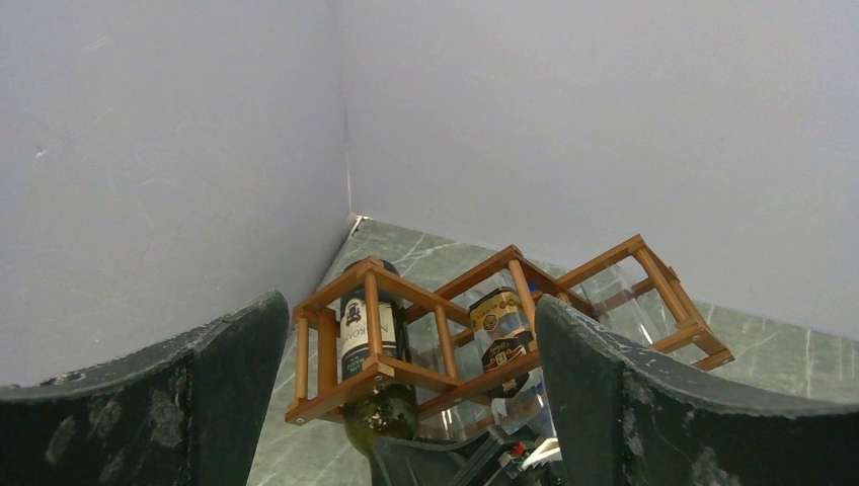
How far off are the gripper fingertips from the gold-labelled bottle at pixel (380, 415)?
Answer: Distance is 296 mm.
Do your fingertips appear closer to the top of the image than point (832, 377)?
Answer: Yes.
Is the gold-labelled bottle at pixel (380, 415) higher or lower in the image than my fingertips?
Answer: In the image, the gold-labelled bottle at pixel (380, 415) appears lower than the fingertips.
